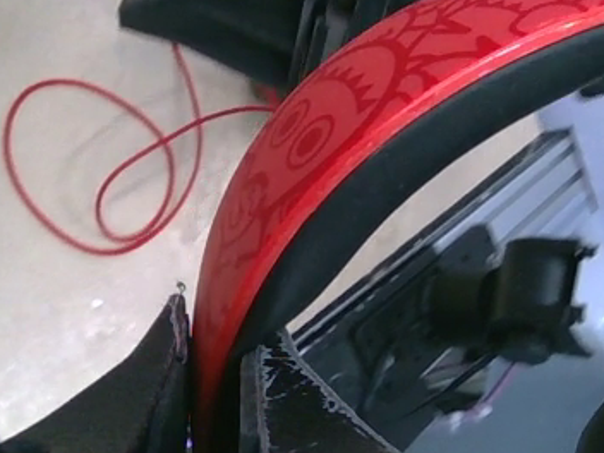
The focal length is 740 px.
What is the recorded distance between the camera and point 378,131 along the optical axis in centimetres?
10.0

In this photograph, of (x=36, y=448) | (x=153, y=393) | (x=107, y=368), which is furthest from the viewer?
(x=107, y=368)

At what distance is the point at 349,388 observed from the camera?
573mm

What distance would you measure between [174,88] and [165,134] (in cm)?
3.3

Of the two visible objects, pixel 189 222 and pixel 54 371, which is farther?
pixel 189 222

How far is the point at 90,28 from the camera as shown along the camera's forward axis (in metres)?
0.46

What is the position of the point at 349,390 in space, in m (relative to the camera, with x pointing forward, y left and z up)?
(0.573, -0.035, -0.124)

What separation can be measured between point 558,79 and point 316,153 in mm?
35

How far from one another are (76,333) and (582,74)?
0.39m

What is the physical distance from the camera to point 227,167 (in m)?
0.52

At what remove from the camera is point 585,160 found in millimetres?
822

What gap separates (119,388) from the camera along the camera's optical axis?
0.10m

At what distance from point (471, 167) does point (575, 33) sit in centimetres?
62.9

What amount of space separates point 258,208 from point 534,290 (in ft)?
1.50

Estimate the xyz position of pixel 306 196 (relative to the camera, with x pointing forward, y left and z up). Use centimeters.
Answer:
(10.4, 0.0, 0.4)

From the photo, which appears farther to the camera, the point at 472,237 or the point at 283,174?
the point at 472,237

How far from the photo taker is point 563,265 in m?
0.53

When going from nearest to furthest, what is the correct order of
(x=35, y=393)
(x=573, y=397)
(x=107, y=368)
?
(x=35, y=393) → (x=107, y=368) → (x=573, y=397)

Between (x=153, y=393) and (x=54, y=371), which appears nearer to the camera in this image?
(x=153, y=393)

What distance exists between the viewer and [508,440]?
0.70 m

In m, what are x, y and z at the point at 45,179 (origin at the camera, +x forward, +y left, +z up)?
(0.430, 0.153, 0.028)

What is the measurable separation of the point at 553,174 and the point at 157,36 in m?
0.59

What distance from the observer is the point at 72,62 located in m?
0.45
